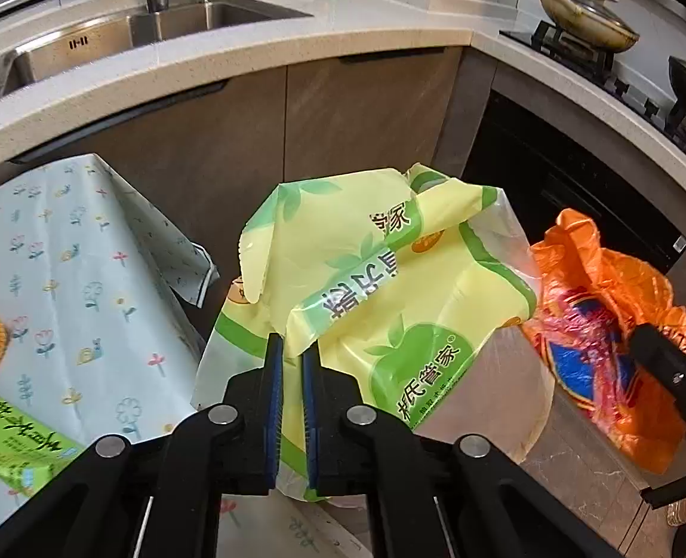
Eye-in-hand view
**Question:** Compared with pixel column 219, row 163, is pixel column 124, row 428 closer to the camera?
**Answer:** Yes

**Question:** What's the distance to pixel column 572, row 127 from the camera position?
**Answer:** 24.8 inches

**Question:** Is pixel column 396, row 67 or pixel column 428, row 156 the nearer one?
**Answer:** Pixel column 396, row 67

